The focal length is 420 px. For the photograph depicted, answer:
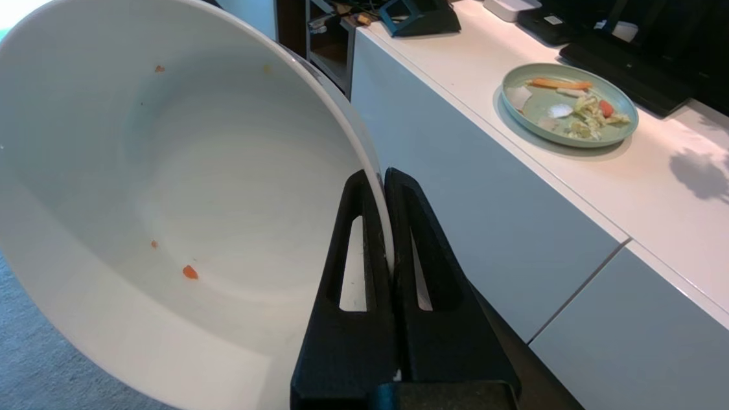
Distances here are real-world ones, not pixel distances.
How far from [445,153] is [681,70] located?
415mm

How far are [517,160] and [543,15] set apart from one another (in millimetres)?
418

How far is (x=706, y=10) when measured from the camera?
25.81 inches

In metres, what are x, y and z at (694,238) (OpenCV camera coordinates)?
(0.392, 0.040, 0.510)

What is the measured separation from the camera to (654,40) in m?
0.73

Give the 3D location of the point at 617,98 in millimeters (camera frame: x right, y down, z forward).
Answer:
(391, -166, 656)

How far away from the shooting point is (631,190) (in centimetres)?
55.4

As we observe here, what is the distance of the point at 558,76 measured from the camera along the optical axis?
0.69m

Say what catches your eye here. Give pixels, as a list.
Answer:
- dish (145,181)

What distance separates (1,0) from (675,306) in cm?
225.1

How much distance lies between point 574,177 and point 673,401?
0.960 ft

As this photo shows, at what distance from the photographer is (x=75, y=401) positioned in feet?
2.26

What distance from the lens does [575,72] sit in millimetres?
689

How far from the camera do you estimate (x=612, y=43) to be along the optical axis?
2.470ft

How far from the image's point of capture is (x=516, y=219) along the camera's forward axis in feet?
2.04

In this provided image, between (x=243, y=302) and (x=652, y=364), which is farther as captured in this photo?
(x=652, y=364)

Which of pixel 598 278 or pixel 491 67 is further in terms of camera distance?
pixel 491 67

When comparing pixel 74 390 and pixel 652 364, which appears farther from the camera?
pixel 74 390
